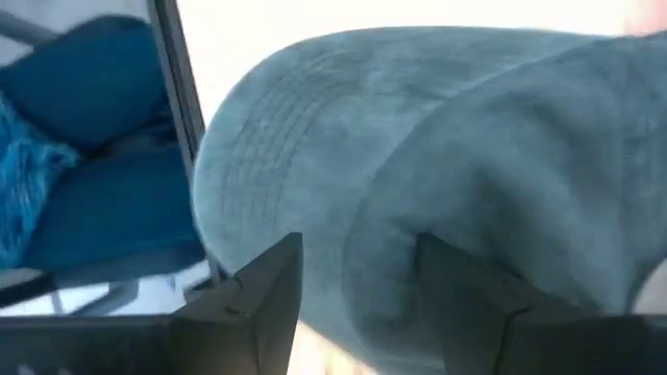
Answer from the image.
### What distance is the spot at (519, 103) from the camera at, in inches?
3.6 inches.

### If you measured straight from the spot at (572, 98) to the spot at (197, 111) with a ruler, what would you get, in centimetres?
Roughly 17.2 centimetres in a straight line.

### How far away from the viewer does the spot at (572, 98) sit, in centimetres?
Somewhere near 9.1 centimetres.

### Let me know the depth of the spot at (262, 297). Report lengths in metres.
About 0.064 metres from the camera.

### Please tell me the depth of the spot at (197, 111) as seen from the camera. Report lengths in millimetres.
Maybe 188 millimetres.

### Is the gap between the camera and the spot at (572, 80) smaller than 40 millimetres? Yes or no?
no

